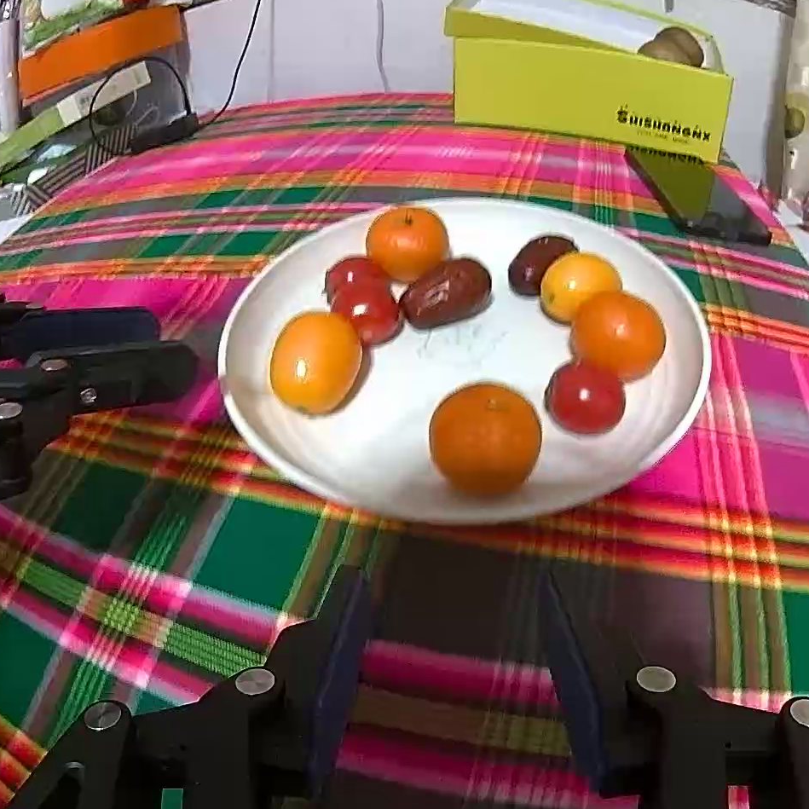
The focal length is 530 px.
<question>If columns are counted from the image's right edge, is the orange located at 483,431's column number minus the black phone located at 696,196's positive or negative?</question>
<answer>Positive.</answer>
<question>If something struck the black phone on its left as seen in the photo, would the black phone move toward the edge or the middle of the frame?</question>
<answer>The edge.</answer>
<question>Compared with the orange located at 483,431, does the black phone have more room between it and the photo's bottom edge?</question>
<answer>Yes.</answer>
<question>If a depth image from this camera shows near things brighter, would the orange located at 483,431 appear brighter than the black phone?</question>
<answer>Yes.</answer>
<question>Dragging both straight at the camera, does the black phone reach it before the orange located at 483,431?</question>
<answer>No.</answer>
